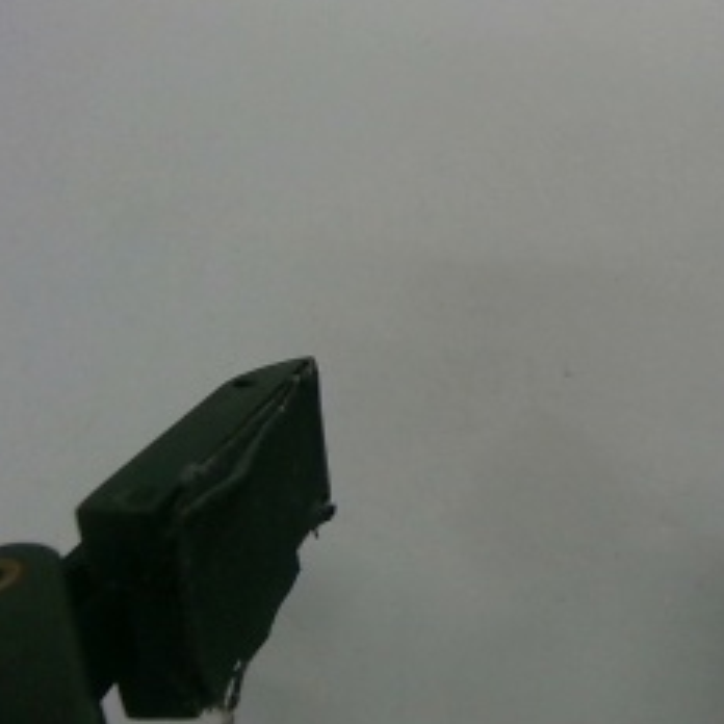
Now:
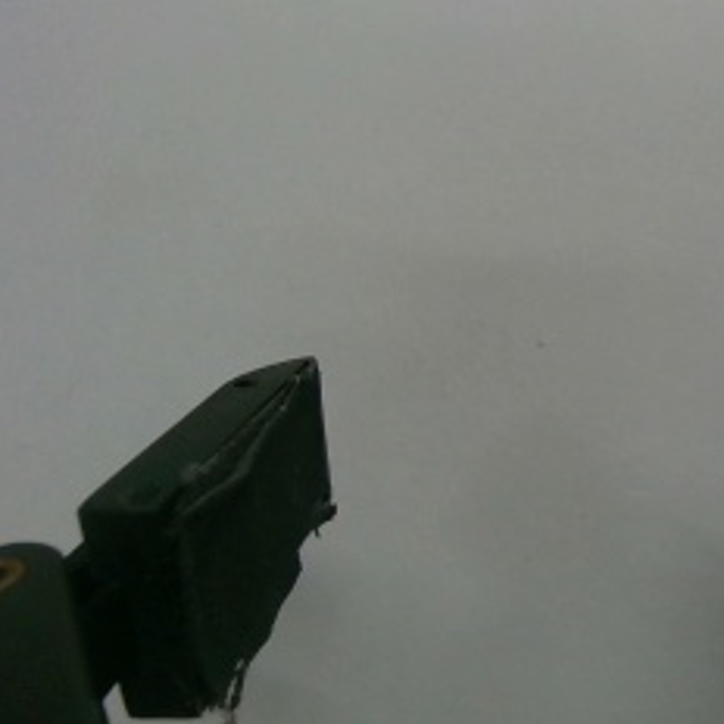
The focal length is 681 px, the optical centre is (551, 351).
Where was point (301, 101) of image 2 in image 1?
[317, 119]
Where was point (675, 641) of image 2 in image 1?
[714, 683]
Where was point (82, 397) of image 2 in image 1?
[102, 429]
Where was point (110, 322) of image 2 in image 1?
[129, 351]
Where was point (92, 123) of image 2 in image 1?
[107, 144]
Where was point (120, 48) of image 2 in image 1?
[134, 66]
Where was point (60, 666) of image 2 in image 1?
on the gripper
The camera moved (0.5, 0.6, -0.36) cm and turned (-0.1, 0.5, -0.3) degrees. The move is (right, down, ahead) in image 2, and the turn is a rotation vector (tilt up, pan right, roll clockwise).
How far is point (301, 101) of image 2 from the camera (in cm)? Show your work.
In image 1: (317, 119)
Lens distortion: small
Without the rotation = (317, 119) rotated by (0.1, -0.5, 0.3) degrees = (311, 116)
Parallax in y = 116 − 101 = 15 px
Pixels from centre = 116 − 351 = -235 px
Depth = (focal length × move down − pixels from centre × move ahead) / parallax = (681 × 0.6 − (-235) × (-0.36)) / 15 = (408.6 − 84.6) / 15 = 324 / 15 = 21.6 cm
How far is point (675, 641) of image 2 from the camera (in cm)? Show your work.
In image 1: (714, 683)
Lens distortion: small
Without the rotation = (714, 683) rotated by (0.1, -0.5, 0.3) degrees = (706, 682)
Parallax in y = 682 − 641 = 41 px
Pixels from centre = 682 − 351 = 331 px
Depth = (focal length × move down − pixels from centre × move ahead) / parallax = (681 × 0.6 − 331 × (-0.36)) / 41 = (408.6 − (-119.16)) / 41 = 527.76 / 41 = 12.9 cm
